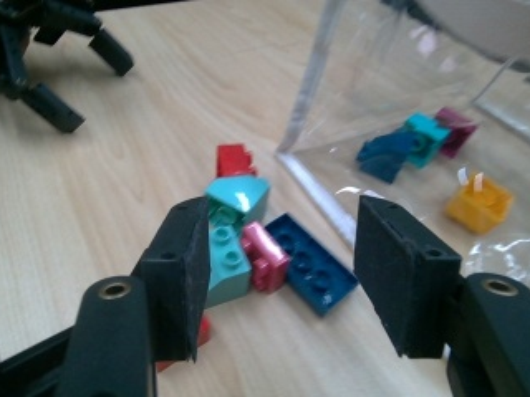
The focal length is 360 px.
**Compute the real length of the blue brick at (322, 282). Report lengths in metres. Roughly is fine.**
about 0.06 m

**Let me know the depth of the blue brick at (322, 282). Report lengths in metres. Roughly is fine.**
about 0.21 m

